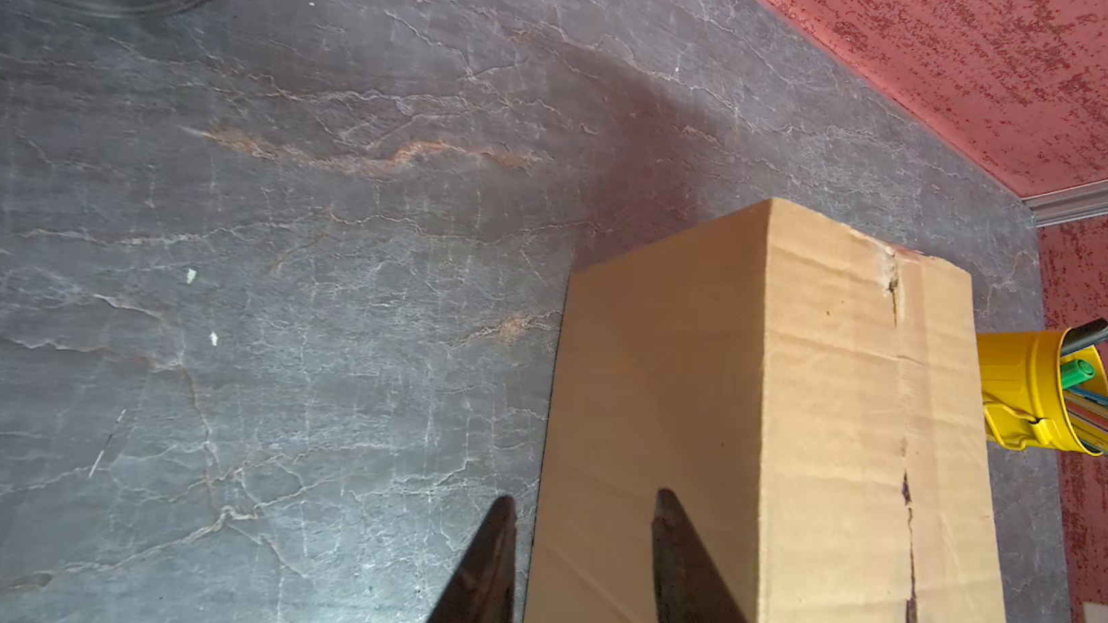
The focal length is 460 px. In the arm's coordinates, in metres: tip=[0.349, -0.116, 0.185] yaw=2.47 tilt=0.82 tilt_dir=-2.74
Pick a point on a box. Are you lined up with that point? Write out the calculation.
Box: at (768, 371)
Spot straight below the gripper: (428, 429)
Gap right in the picture: about 0.069 m
Gap up in the picture: about 0.028 m
Picture right, in the arm's axes = (cos(yaw), sin(yaw)) = (cos(2.47), sin(2.47)) = (-0.783, 0.622)
Picture up, in the arm's axes = (-sin(yaw), cos(yaw)) = (-0.622, -0.783)
Move = gap right * picture right + gap up * picture up = 0.069 * (-0.783, 0.622) + 0.028 * (-0.622, -0.783) = (-0.071, 0.021) m
New position = tip + move = (0.349, -0.116) + (-0.071, 0.021) = (0.278, -0.095) m
Distance to move = sqrt((-0.071)^2 + 0.021^2) = 0.074 m
Lined up (within 0.02 m)? 0.074 >= 0.02, so no
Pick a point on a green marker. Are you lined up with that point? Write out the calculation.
Green marker: at (1075, 371)
Spot straight below the gripper: (428, 429)
Gap right in the picture: about 0.438 m
Gap up in the picture: about 0.028 m
Picture right, in the arm's axes = (cos(yaw), sin(yaw)) = (cos(2.47), sin(2.47)) = (-0.783, 0.622)
Picture up, in the arm's axes = (-sin(yaw), cos(yaw)) = (-0.622, -0.783)
Move = gap right * picture right + gap up * picture up = 0.438 * (-0.783, 0.622) + 0.028 * (-0.622, -0.783) = (-0.360, 0.251) m
New position = tip + move = (0.349, -0.116) + (-0.360, 0.251) = (-0.011, 0.135) m
Distance to move = sqrt((-0.360)^2 + 0.251^2) = 0.439 m
Lined up (within 0.02 m)? 0.439 >= 0.02, so no
